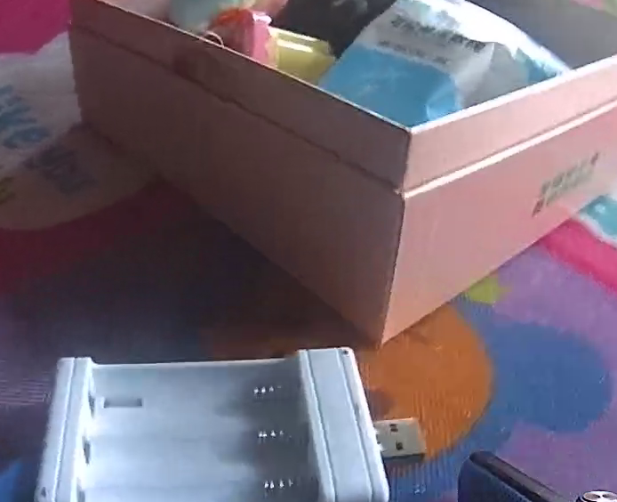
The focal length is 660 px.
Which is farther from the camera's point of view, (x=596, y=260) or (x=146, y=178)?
(x=146, y=178)

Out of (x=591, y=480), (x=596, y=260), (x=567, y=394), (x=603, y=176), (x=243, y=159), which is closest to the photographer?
(x=591, y=480)

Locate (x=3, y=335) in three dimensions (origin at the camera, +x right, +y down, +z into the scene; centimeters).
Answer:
(-9.5, 2.6, 19.1)

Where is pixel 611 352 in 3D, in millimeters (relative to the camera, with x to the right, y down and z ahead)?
(99, 31, 200)

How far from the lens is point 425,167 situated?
168mm

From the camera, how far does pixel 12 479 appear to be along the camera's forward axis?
11.7 cm

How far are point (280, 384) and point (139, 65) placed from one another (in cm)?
15.1

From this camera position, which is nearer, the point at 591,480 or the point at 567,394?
the point at 591,480

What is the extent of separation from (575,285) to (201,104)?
0.146m

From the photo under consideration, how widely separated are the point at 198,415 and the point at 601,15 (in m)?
0.269

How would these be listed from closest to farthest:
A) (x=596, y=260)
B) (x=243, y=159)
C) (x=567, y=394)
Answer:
(x=567, y=394), (x=243, y=159), (x=596, y=260)

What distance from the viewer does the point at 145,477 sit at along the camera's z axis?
13.4cm

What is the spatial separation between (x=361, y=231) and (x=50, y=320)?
3.93 inches

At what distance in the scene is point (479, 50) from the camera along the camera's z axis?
0.234 meters

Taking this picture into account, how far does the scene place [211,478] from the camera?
13.5cm

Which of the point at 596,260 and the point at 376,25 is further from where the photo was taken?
the point at 376,25

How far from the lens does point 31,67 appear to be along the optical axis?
1.052 ft

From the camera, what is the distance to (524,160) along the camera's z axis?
19.7 cm

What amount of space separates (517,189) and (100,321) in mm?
138

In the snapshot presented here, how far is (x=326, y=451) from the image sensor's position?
0.446 ft

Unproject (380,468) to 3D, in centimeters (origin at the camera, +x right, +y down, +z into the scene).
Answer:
(1.6, 4.5, 13.5)

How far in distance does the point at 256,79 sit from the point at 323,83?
62mm

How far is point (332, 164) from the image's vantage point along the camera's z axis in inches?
7.26
